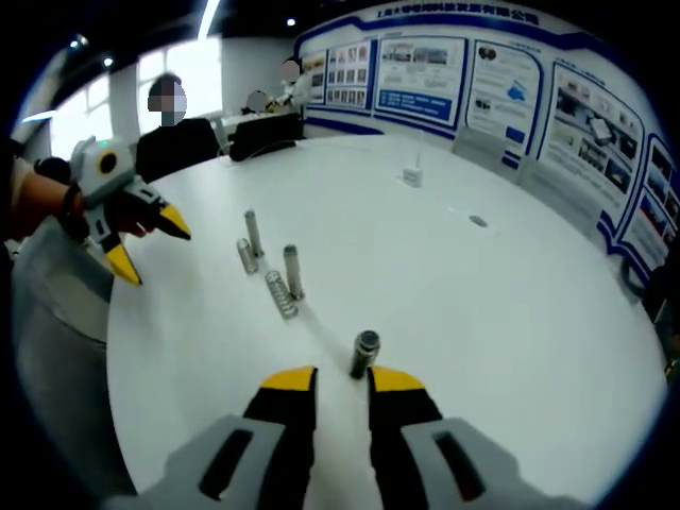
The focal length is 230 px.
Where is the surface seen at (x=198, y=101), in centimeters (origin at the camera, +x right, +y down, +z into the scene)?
(-265.5, -295.6, 260.9)

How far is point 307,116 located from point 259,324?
461.6cm

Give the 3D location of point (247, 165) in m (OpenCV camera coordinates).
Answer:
(-0.259, -0.263, 0.520)

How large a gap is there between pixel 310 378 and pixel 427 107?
8.503 ft

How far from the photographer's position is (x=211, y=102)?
9.222 ft

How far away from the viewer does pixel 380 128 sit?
8.146ft

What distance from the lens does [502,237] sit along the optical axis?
1.097 ft

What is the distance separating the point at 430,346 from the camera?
7.04 inches

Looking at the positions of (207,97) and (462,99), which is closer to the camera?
(462,99)

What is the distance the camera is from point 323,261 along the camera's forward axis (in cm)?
25.4

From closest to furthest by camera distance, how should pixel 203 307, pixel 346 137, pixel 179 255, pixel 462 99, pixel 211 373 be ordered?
pixel 211 373
pixel 203 307
pixel 179 255
pixel 346 137
pixel 462 99

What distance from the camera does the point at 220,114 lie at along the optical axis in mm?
3078

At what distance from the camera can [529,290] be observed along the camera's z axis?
0.236 m

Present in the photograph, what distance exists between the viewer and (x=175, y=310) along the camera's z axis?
0.183 metres

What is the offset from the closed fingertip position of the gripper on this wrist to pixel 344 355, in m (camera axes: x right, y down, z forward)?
(-0.003, 0.013, 0.046)

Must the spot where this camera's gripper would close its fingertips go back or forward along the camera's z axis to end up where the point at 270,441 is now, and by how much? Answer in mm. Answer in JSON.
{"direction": "back", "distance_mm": 76}

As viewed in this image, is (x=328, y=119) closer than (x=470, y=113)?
No

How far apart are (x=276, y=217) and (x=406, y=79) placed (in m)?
2.614

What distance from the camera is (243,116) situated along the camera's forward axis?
2.146 m

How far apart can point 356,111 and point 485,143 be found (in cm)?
199.4

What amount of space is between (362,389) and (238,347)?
10.8 cm

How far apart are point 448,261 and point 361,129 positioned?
123.02 inches

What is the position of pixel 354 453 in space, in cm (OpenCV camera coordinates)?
(0.7, 13.0, 11.2)

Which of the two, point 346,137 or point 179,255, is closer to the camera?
point 179,255

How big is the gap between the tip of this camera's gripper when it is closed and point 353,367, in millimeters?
25

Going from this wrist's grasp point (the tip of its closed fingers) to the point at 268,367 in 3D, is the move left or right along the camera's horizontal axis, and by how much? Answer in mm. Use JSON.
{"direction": "left", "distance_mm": 64}

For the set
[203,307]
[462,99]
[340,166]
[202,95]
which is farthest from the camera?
[202,95]
